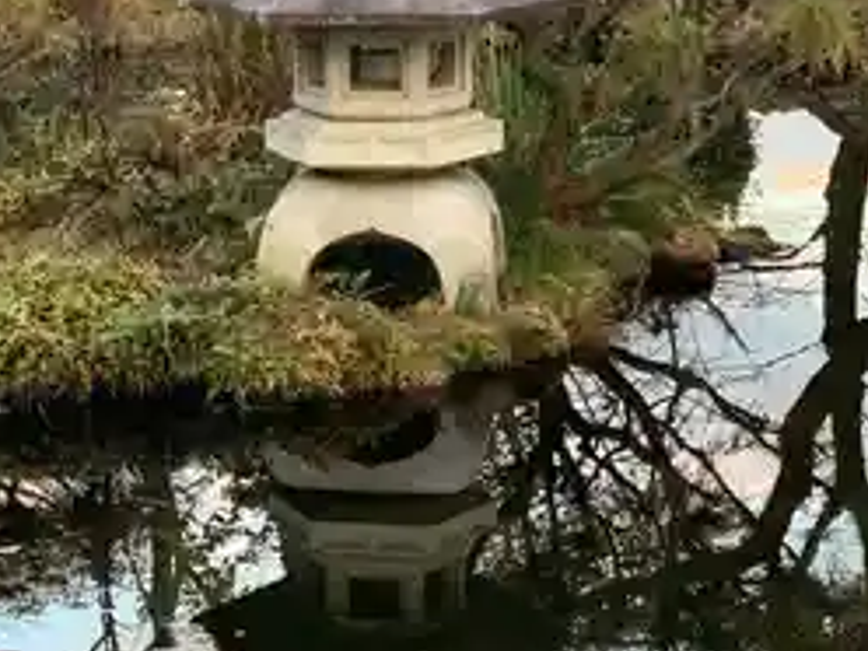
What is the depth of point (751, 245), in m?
9.969
